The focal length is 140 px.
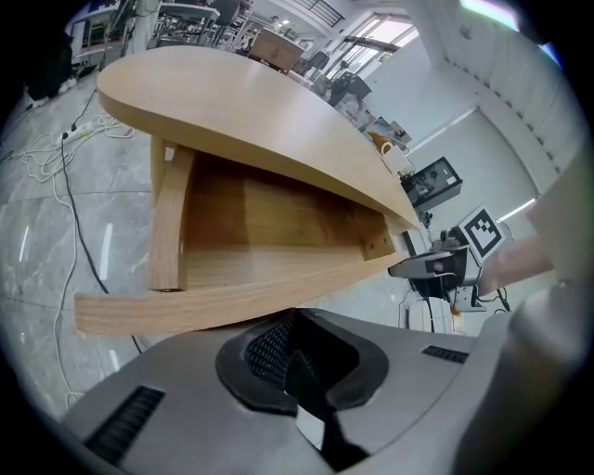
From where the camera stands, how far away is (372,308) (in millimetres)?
905

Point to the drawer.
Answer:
[214,301]

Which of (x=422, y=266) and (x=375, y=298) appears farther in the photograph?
(x=375, y=298)

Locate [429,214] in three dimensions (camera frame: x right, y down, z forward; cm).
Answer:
(225.5, -36.5, 192.2)

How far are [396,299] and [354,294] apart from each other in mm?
769

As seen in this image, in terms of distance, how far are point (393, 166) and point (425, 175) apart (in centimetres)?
161.5

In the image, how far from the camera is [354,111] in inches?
89.70

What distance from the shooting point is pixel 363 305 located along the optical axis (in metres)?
0.854

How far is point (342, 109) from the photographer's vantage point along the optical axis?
7.433ft

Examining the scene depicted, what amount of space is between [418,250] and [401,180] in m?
1.379

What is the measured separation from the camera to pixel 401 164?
483mm

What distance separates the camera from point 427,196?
1.399m

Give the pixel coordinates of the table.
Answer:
[250,101]

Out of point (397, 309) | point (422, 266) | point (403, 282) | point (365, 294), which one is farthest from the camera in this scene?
point (403, 282)

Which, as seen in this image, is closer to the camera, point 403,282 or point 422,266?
point 422,266

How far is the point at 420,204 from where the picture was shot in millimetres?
1485

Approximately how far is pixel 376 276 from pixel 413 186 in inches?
56.19

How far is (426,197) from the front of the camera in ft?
4.621

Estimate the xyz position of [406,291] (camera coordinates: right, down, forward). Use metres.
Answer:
(1.330, 0.710, 1.430)
